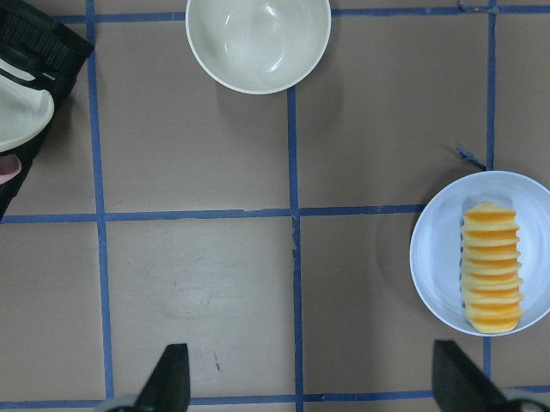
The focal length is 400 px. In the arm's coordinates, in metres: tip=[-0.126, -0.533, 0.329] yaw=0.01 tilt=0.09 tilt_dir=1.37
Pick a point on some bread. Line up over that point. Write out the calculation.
Bread: at (491, 281)
Going straight down, the gripper lands at: (284, 247)
Error right in the image: about 0.236 m
Error up in the image: about -0.037 m
Image right, in the arm's axes = (cos(yaw), sin(yaw)) = (cos(0.01), sin(0.01)) = (1.000, 0.010)
Image up, in the arm's axes = (-sin(yaw), cos(yaw)) = (-0.010, 1.000)
Move = error right * image right + error up * image up = 0.236 * (1.000, 0.010) + (-0.037) * (-0.010, 1.000) = (0.236, -0.035) m
Target = tip + move = (-0.126, -0.533) + (0.236, -0.035) = (0.110, -0.568) m
Distance to move = sqrt(0.236^2 + (-0.035)^2) = 0.239 m
Lined up before moving (within 0.02 m)? 0.239 >= 0.02, so no
